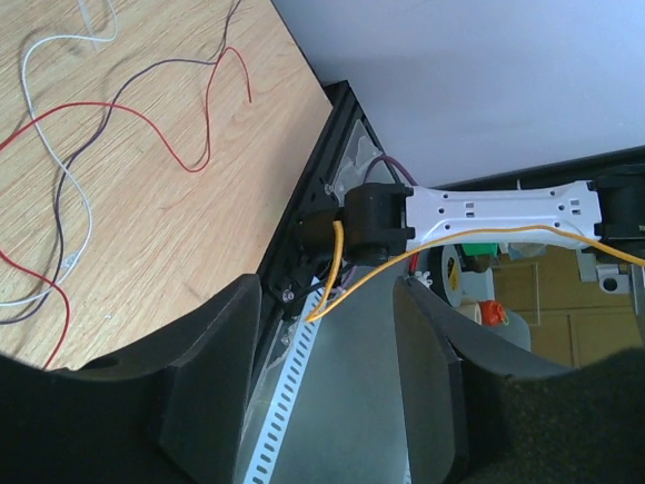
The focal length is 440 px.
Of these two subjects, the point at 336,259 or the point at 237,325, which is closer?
the point at 237,325

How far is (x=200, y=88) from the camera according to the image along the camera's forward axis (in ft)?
1.498

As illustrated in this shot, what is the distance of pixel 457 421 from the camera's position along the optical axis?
71 millimetres

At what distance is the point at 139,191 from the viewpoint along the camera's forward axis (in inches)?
14.99

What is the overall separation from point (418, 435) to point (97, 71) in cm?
38.4

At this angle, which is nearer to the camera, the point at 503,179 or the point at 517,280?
the point at 503,179

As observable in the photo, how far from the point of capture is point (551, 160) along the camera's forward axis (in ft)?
2.464

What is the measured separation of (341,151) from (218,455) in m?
0.618

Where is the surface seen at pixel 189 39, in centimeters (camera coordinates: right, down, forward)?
(-13.9, -21.2, 45.1)

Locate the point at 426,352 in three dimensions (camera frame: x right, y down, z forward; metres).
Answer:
(0.022, 0.024, 0.094)

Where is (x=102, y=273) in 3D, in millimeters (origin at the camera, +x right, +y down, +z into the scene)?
(-174, 25, 344)

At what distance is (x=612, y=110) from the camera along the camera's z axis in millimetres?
651

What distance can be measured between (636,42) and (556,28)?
105mm

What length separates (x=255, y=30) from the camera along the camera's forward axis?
547mm

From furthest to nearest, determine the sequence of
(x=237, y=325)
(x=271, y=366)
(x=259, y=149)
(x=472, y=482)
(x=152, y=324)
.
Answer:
(x=259, y=149)
(x=271, y=366)
(x=152, y=324)
(x=237, y=325)
(x=472, y=482)

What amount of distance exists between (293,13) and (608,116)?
0.513 m

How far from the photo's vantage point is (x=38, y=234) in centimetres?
30.8

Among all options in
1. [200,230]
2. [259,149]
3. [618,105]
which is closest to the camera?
[200,230]

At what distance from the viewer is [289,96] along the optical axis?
0.593 meters

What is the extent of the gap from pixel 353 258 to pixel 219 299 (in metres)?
0.383

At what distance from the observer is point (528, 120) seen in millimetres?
702

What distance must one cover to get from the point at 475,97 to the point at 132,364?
72.6 centimetres

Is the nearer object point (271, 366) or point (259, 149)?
point (271, 366)
